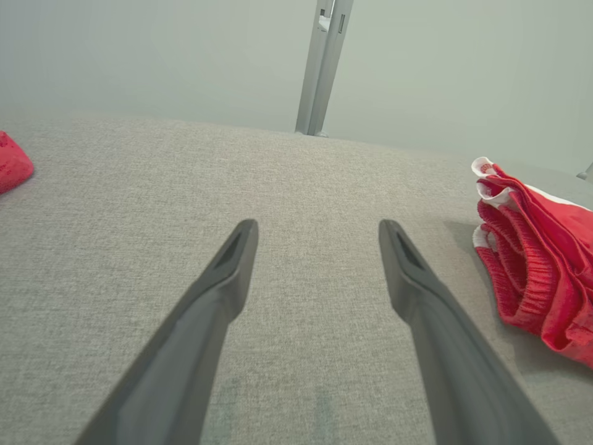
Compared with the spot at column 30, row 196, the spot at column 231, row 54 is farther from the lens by 15 inches.
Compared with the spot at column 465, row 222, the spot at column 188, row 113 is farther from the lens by 15 inches.
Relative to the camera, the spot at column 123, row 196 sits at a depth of 9 inches.
